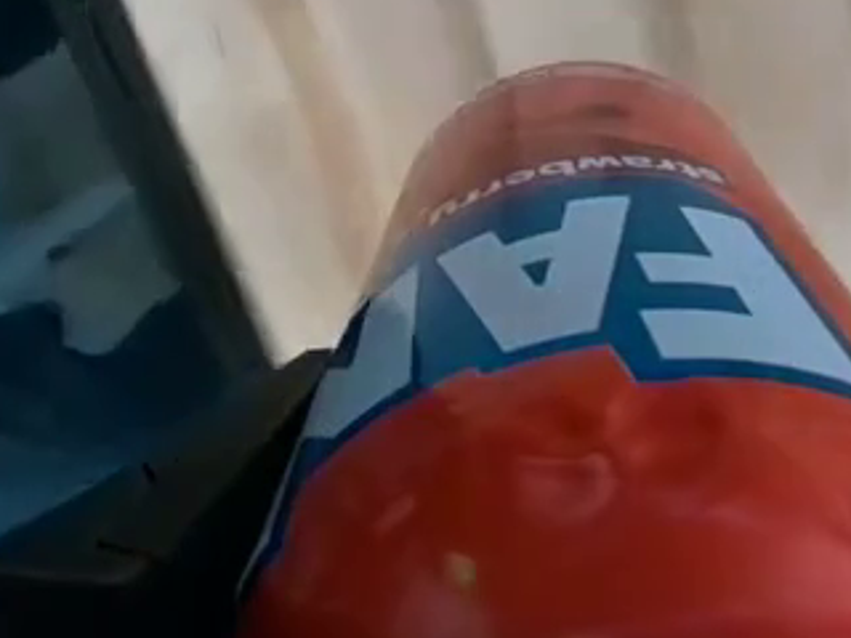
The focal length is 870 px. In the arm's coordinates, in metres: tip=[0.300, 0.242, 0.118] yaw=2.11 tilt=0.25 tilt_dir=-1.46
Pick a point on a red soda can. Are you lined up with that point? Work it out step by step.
Red soda can: at (639, 424)
Spot straight below the gripper: (681, 195)
Gap right in the image ≈ 0.007 m (measured parallel to the ground, though from here the point appears left of the landing spot)
Gap up in the image ≈ 0.019 m (measured parallel to the ground, though from here the point appears below the landing spot)
Image right, in the arm's axes = (cos(yaw), sin(yaw)) = (cos(2.11), sin(2.11)) = (-0.513, 0.858)
Image up, in the arm's axes = (-sin(yaw), cos(yaw)) = (-0.858, -0.513)
Move = gap right × image right + gap up × image up = 0.007 × (-0.513, 0.858) + 0.019 × (-0.858, -0.513) = (-0.020, -0.004) m
Goal = tip + move = (0.300, 0.242) + (-0.020, -0.004) = (0.280, 0.238) m
Length of the move = √((-0.020)² + (-0.004)²) = 0.02040 m
Lined up (within 0.02 m)? 0.02040 ≥ 0.02, so no
